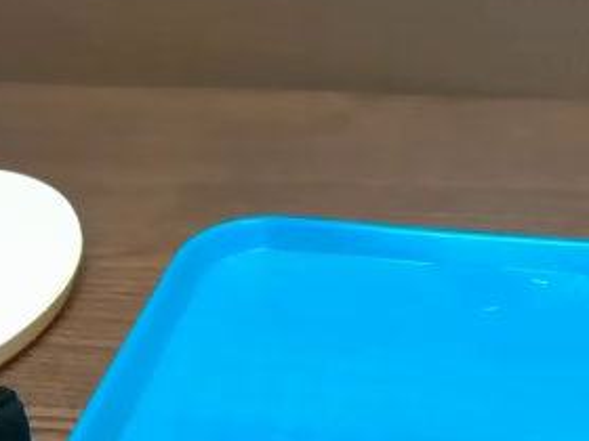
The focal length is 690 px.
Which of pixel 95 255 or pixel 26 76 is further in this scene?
pixel 26 76

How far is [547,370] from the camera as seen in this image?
31.7cm

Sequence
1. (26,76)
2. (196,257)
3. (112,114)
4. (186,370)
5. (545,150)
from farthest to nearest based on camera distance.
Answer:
(26,76), (112,114), (545,150), (196,257), (186,370)

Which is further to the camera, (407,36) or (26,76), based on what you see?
(26,76)

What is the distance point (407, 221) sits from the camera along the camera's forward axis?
43.2cm

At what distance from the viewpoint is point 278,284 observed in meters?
0.384

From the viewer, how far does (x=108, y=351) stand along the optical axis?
1.153 ft

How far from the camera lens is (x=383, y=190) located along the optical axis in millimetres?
466

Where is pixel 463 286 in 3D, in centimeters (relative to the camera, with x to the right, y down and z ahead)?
(9.4, 3.6, 37.3)

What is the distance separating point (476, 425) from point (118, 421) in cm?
15.4

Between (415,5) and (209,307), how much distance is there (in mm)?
329

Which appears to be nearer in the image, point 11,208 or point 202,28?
point 11,208

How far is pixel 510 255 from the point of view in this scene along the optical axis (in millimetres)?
383

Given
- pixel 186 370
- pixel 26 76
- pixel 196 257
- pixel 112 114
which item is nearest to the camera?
pixel 186 370

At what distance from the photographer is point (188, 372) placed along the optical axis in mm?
331

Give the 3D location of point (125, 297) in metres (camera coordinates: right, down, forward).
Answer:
(-0.091, 0.041, 0.386)

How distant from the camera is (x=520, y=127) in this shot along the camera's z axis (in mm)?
536

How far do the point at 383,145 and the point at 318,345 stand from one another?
221mm

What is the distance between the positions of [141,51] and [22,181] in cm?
24.4

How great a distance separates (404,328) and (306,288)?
62mm

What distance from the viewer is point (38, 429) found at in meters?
0.312

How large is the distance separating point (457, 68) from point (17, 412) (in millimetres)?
542

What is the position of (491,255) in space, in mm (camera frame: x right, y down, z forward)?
(113, 20, 385)
